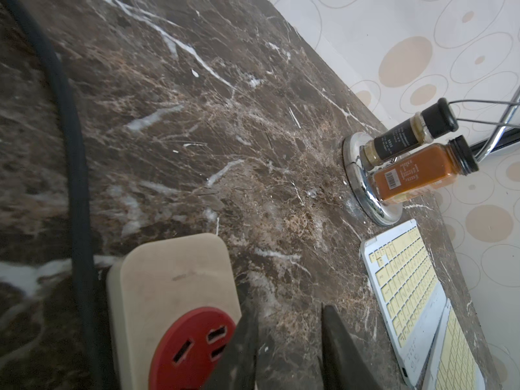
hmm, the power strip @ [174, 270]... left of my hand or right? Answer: Left.
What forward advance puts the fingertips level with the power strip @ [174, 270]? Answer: 0.3 in.
